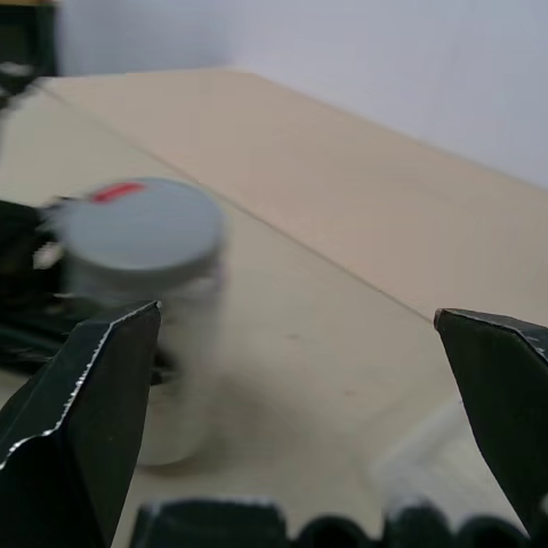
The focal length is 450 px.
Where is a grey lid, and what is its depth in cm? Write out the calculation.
Pixel: (153, 231)
Edges: (67, 210), (219, 248)
Span in pixels = sqrt((219 - 67)^2 + (248 - 210)^2) = 157 px
Real span ≈ 5.0 cm
Distance from the camera = focal length * real span / span in pixels = 450 * 5.0 / 157 = 14.3 cm
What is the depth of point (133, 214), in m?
0.15
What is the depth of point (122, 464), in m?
0.07
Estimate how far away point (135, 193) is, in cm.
15.9
